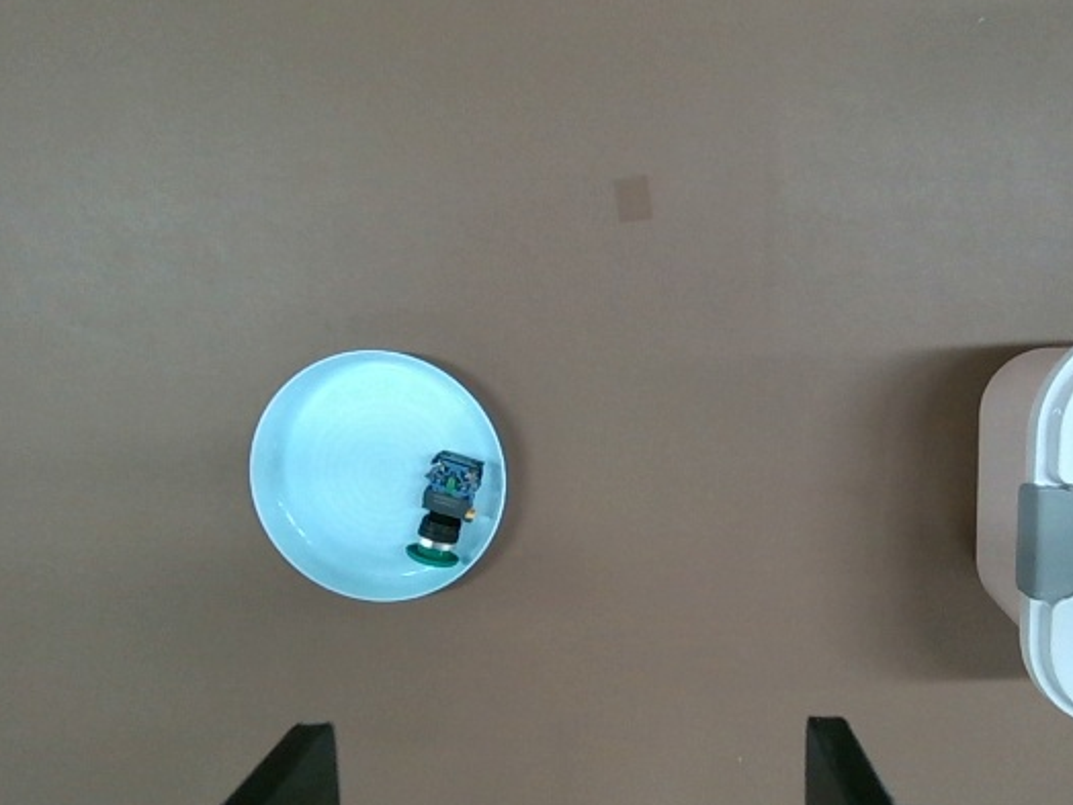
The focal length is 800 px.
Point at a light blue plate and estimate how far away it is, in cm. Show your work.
Position in the image: (349, 437)
Edges: (250, 476), (504, 476)
Apparent size = 504 - 250 = 254 px
True size ≈ 18.4 cm
Depth = focal length × true size / apparent size = 800 × 18.4 / 254 = 58.0 cm
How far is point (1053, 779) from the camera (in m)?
0.616
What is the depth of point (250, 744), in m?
0.621
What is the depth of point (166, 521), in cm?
59.2
